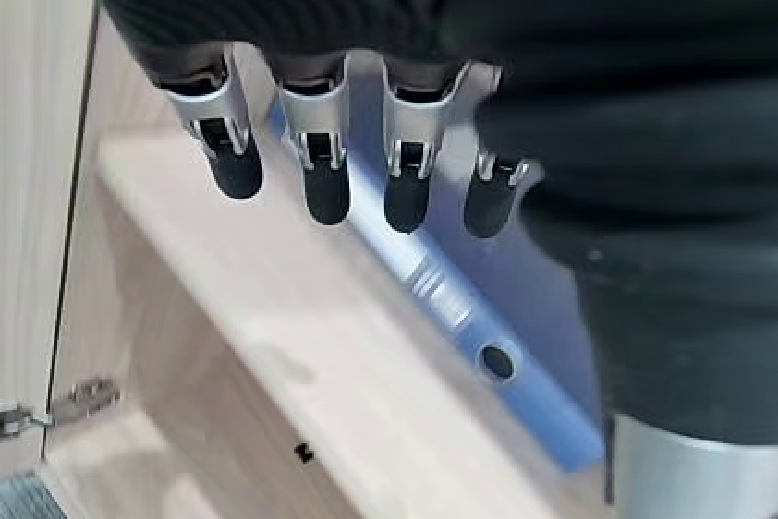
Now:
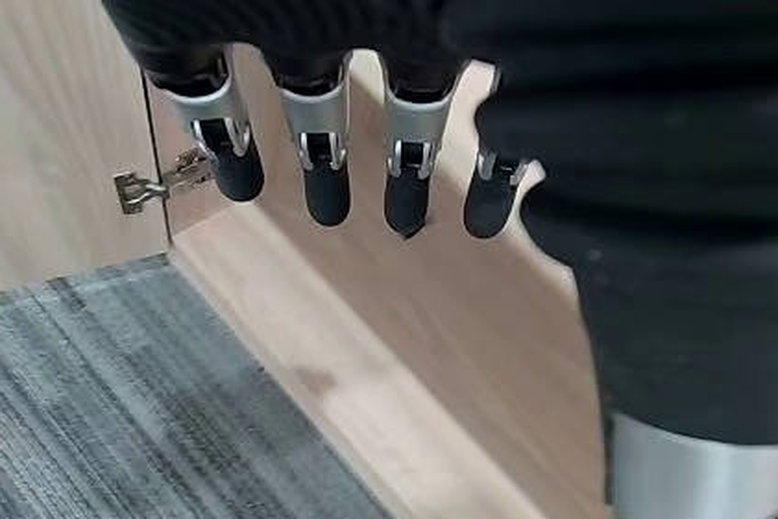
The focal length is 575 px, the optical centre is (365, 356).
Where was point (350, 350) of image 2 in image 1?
out of view
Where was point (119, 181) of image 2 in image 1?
out of view
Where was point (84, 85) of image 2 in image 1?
out of view
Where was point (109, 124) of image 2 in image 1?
[4, 365]
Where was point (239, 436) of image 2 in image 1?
out of view
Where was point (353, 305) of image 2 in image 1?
out of view
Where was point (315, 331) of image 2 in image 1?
out of view
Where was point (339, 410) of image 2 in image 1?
out of view
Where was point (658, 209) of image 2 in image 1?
on the gripper
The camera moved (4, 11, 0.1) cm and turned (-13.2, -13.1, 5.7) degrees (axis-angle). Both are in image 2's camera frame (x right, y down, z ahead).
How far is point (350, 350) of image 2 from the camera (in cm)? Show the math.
Match in image 1: out of view, so can't triangulate
Depth ≈ 61.5 cm
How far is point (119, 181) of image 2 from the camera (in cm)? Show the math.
Match in image 1: out of view, so can't triangulate
Depth ≈ 52.2 cm
